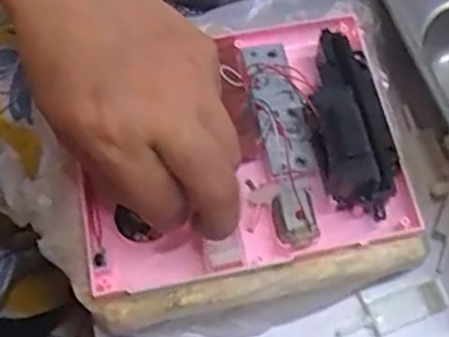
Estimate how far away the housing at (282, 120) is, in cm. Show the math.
Endpoints: (84, 191), (391, 126)
Real size ≈ 15.9 cm
Size in pixels = sqrt((391 - 84)^2 + (191 - 126)^2) = 314 px
Focal length ≈ 670 px
Depth = focal length * real size / size in pixels = 670 * 15.9 / 314 = 33.9 cm
